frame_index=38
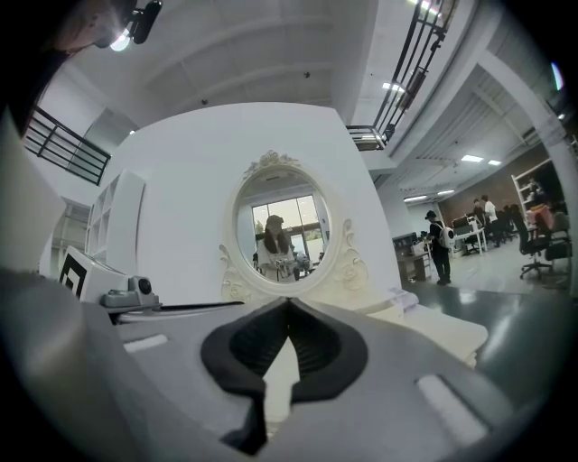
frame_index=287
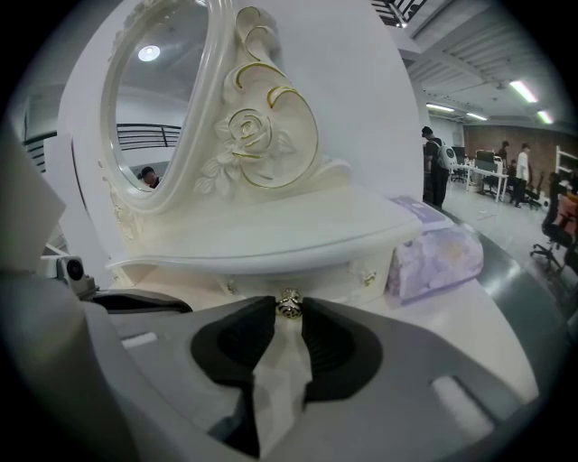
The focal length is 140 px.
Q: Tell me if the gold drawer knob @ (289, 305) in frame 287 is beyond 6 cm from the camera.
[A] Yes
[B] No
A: A
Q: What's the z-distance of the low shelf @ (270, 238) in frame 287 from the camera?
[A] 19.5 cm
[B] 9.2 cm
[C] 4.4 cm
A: B
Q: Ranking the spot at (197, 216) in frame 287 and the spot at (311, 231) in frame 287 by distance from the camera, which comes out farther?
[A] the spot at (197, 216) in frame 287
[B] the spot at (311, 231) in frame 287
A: A
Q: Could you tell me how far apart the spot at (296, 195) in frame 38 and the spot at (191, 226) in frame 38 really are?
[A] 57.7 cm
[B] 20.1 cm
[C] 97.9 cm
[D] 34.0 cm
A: A
